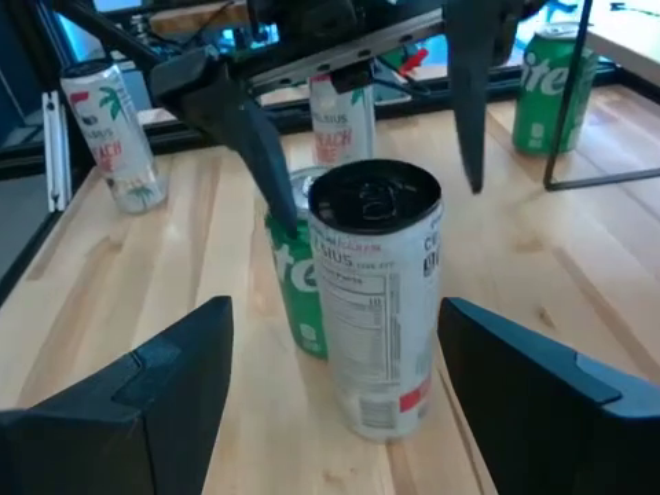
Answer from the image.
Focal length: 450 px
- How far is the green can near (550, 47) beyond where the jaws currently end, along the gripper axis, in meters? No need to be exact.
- roughly 0.35 m
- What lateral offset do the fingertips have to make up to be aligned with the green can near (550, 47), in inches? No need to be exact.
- right: 8 in
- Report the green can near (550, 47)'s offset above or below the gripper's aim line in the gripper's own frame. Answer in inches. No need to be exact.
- up: 3 in
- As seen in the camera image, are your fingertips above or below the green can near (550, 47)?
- below
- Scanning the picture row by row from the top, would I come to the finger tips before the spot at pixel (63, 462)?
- yes
